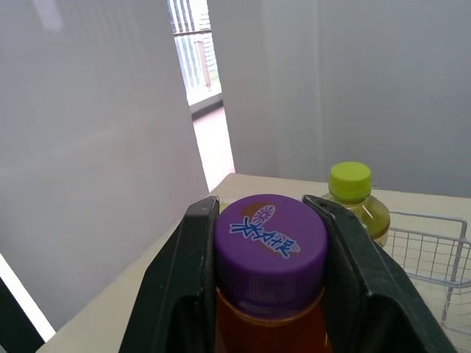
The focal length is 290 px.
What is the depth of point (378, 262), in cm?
6.2
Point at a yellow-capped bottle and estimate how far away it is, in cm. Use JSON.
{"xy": [350, 176], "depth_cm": 21.9}
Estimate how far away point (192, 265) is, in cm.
6.1
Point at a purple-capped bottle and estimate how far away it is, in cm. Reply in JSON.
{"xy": [270, 238], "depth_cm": 7.4}
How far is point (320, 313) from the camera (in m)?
0.079
